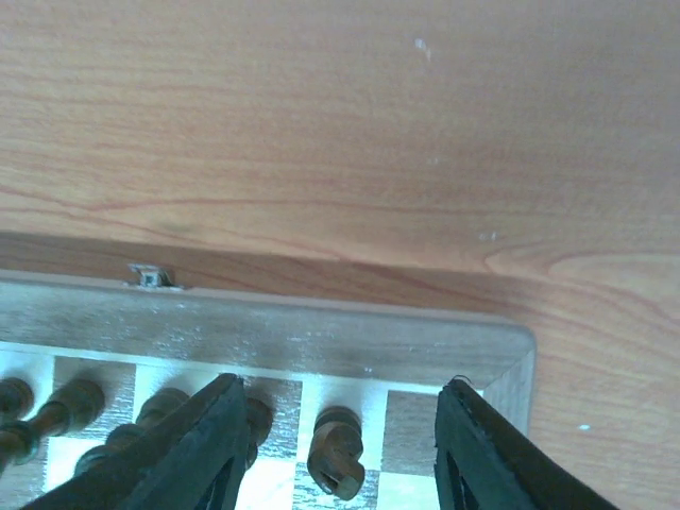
Operator: distance camera point column 472, row 351
Report lengths in mm. Number only.
Robot: 147
Operator: distance from camera to point column 35, row 165 (mm)? Number only.
Robot: 174
Operator: Quick one: point column 27, row 168 or point column 116, row 386, which is farther out from the camera?
Robot: point column 27, row 168
Operator: Work out how far point column 54, row 390 is from point column 64, row 341. Report lengths in mm. Number only.
Robot: 19
Operator: Give me the range from the camera to point column 293, row 33. Report lengths in mm. Number only.
Robot: 170
Operator: Estimate the distance that separates point column 293, row 33 and point column 472, row 351. Report lengths in mm. Number only.
Robot: 143
